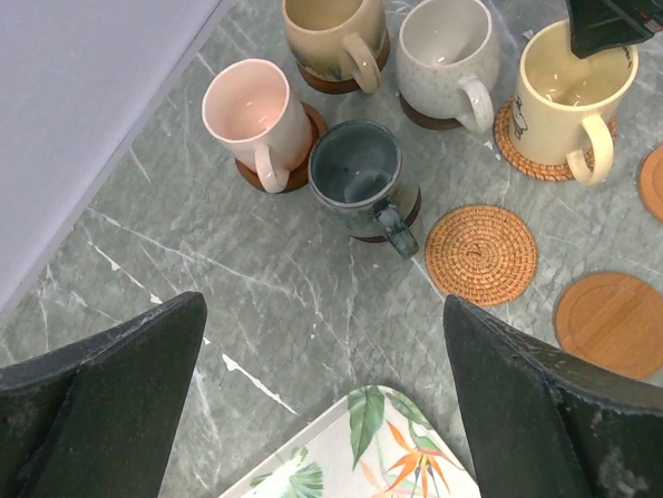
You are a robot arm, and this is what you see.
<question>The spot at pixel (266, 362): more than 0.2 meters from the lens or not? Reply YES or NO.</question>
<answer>YES</answer>
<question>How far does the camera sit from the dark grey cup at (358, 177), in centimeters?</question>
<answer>44 centimeters</answer>
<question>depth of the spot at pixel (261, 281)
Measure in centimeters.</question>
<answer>46 centimeters</answer>
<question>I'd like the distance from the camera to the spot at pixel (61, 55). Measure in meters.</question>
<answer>0.47 meters</answer>
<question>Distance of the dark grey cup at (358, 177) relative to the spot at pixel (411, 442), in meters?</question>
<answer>0.26 meters</answer>
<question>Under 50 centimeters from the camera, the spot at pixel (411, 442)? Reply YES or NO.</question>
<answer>YES</answer>
